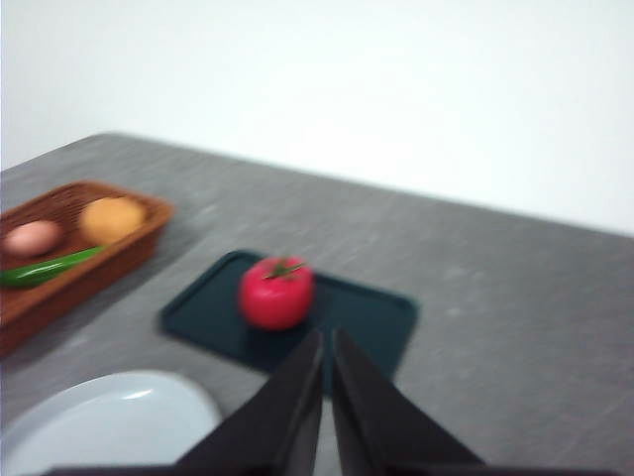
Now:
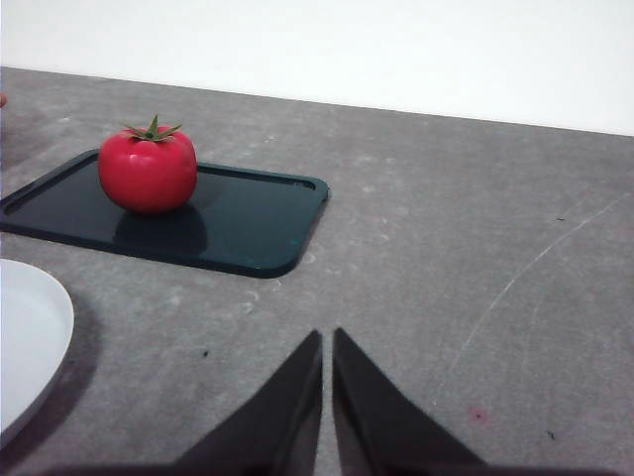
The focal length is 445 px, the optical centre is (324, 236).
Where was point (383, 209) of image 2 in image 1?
[466, 339]
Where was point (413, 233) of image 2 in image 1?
[490, 372]
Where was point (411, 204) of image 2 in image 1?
[492, 335]
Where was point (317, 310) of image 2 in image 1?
hidden
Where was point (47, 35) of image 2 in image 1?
[194, 120]
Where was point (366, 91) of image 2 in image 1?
[463, 189]
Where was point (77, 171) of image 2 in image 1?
[220, 272]
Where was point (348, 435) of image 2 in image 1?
on the gripper
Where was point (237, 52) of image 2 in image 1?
[349, 147]
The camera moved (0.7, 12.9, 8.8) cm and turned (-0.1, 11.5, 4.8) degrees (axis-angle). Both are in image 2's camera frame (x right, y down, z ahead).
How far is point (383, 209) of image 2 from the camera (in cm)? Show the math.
Same point in image 1: (466, 339)
Lens distortion: small
Corrected for the turn = (466, 339) rotated by (0.1, -11.5, -4.8) degrees = (380, 326)
Disparity in y = 326 - 209 = 117 px
Pixels from centre = 326 - 236 = 90 px
Depth = (focal length · move down - pixels from centre · move ahead) / disparity = (445 · 12.9 - 90 · 8.8) / 117 = (5740.5 - 792) / 117 = 4948.5 / 117 = 42.3 cm
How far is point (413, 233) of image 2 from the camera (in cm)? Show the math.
Same point in image 1: (490, 372)
Lens distortion: small
Corrected for the turn = (490, 372) rotated by (0.1, -11.5, -4.8) degrees = (404, 354)
Disparity in y = 354 - 233 = 121 px
Pixels from centre = 354 - 236 = 118 px
Depth = (focal length · move down - pixels from centre · move ahead) / disparity = (445 · 12.9 - 118 · 8.8) / 121 = (5740.5 - 1038.4) / 121 = 4702.1 / 121 = 38.9 cm
